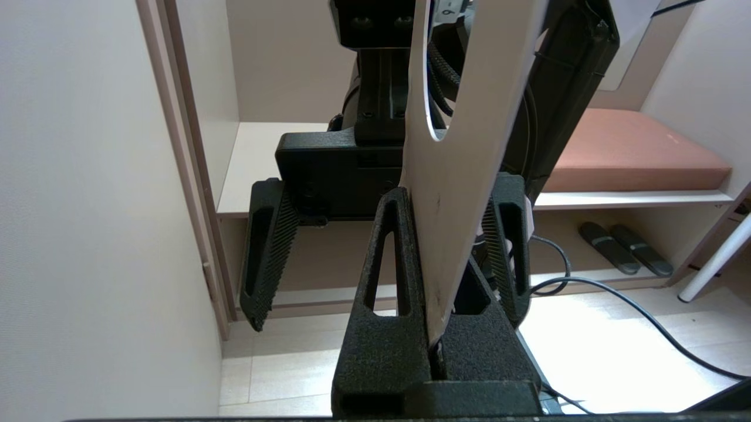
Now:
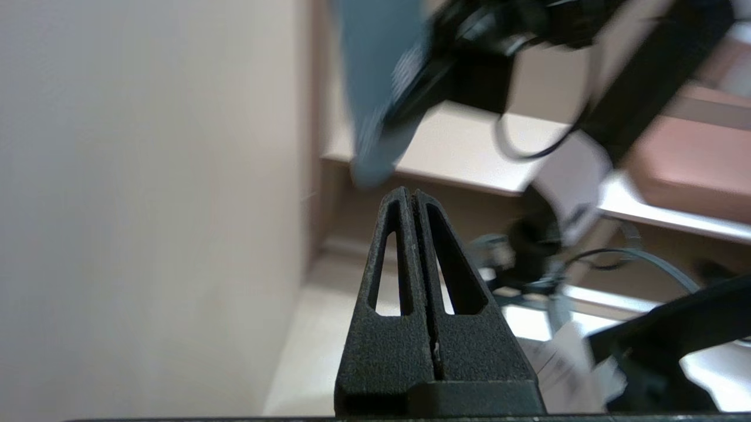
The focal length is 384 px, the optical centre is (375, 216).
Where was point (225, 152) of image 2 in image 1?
[87, 280]
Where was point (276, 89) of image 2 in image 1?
[140, 164]
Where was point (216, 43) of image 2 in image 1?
[35, 144]
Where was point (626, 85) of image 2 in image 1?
[539, 117]
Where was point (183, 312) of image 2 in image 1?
out of view
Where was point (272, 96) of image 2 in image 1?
[137, 175]
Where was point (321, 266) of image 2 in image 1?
[238, 326]
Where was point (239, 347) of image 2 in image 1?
out of view
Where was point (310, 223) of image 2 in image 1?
[216, 289]
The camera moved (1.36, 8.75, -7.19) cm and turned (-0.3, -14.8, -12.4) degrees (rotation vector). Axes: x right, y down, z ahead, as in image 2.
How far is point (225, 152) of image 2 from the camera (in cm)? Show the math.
Same point in image 1: (87, 280)
Lens distortion: small
With the camera's turn undone = (87, 280) rotated by (0.3, 14.8, 12.4) degrees = (213, 224)
Disparity in y = 224 - 152 = 72 px
Pixels from centre = 224 - 216 = 8 px
Depth = (focal length * move down - pixels from centre * move ahead) / disparity = (384 * 8.75 - 8 * (-7.19)) / 72 = (3360 - (-57.52)) / 72 = 3417.52 / 72 = 47.5 cm
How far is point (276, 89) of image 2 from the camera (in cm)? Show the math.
Same point in image 1: (140, 164)
Lens distortion: small
With the camera's turn undone = (140, 164) rotated by (0.3, 14.8, 12.4) degrees = (274, 133)
Disparity in y = 133 - 89 = 44 px
Pixels from centre = 133 - 216 = -83 px
Depth = (focal length * move down - pixels from centre * move ahead) / disparity = (384 * 8.75 - (-83) * (-7.19)) / 44 = (3360 - 596.77) / 44 = 2763.23 / 44 = 62.8 cm
